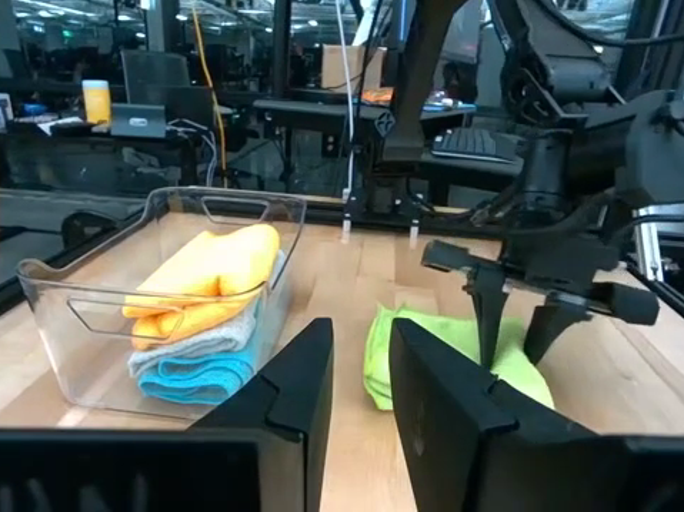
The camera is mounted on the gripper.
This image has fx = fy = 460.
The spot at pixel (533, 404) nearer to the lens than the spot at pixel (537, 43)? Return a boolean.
true
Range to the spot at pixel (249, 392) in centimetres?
It's roughly 6.7 centimetres from the lens.
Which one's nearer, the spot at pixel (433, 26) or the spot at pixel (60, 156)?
Going with the spot at pixel (433, 26).
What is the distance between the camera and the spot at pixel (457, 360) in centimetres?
Looks like 8.0 centimetres.
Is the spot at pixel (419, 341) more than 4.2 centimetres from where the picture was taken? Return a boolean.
true
